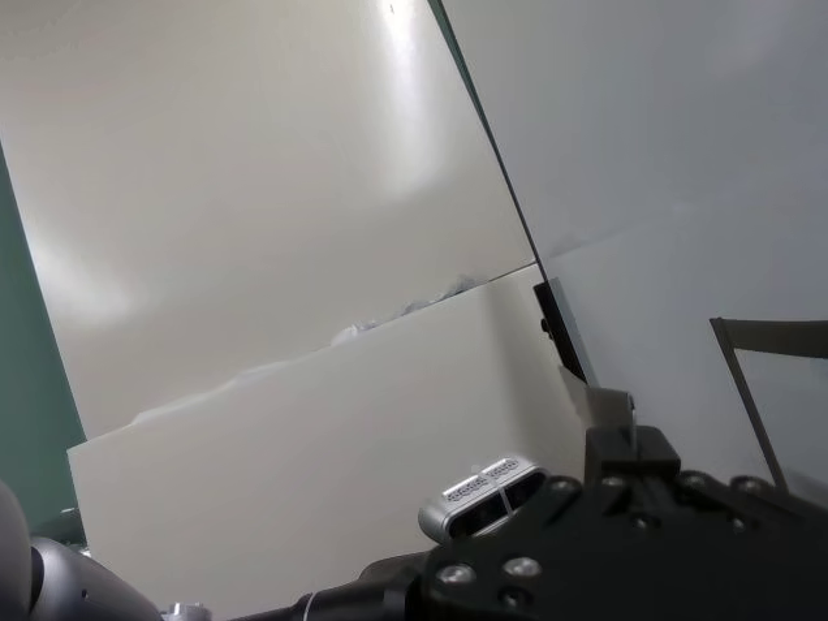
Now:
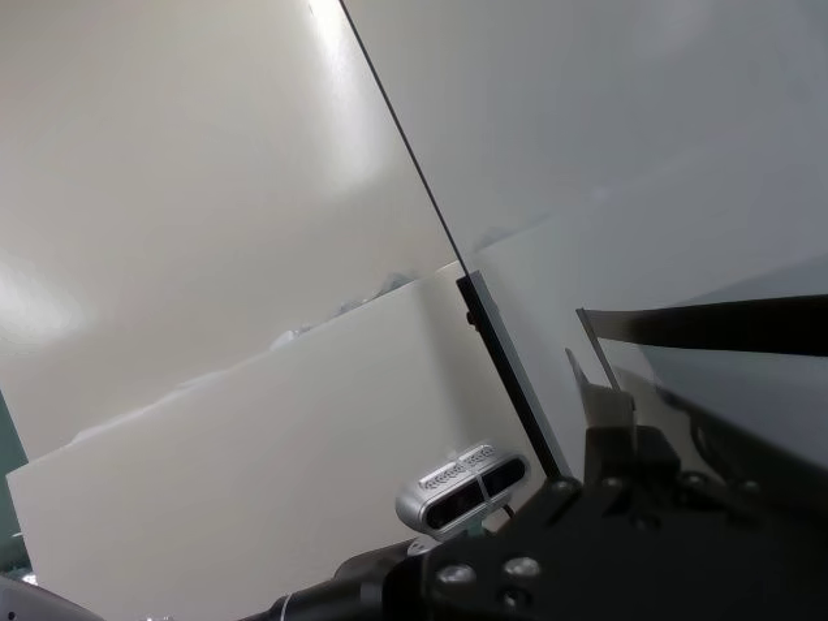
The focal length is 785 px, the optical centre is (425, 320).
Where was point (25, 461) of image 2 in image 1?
[84, 439]
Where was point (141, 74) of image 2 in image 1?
[221, 65]
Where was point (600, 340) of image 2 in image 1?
[738, 351]
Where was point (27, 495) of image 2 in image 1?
[86, 472]
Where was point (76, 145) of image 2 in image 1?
[153, 130]
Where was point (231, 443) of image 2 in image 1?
[289, 435]
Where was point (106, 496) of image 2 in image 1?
[163, 479]
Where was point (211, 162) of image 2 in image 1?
[284, 155]
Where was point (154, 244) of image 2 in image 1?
[223, 232]
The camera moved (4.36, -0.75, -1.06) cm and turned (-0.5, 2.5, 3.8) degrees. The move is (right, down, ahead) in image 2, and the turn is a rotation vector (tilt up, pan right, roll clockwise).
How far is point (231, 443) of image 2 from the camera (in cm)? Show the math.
Same point in image 1: (289, 435)
Lens distortion: small
Corrected for the turn = (289, 435) rotated by (0.5, -2.5, -3.8) degrees = (261, 439)
Disparity in x = 261 - 231 = 30 px
Pixels from centre = 261 - 425 = -164 px
Depth = (focal length * move right - pixels from centre * move ahead) / disparity = (785 * 4.36 - (-164) * (-1.06)) / 30 = (3422.6 - 173.84) / 30 = 3248.76 / 30 = 108.3 cm
